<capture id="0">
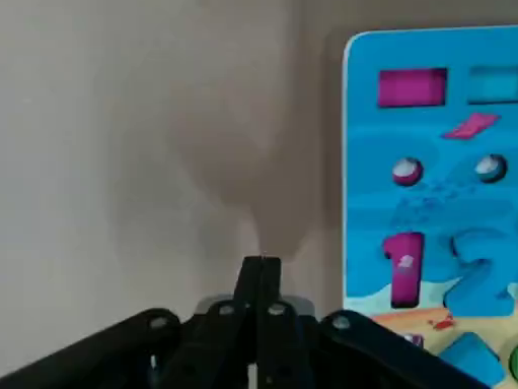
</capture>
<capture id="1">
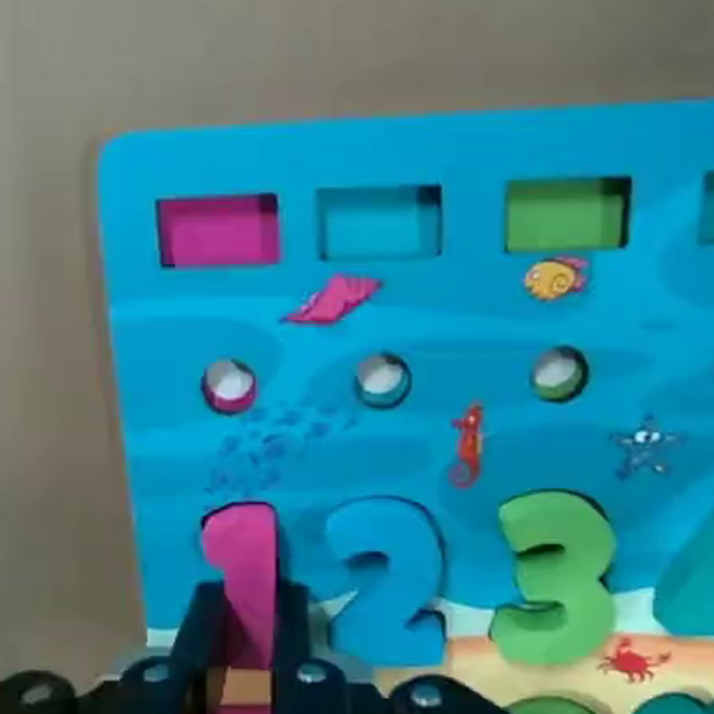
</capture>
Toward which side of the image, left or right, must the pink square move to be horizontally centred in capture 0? Left.
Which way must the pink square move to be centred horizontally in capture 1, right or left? Right.
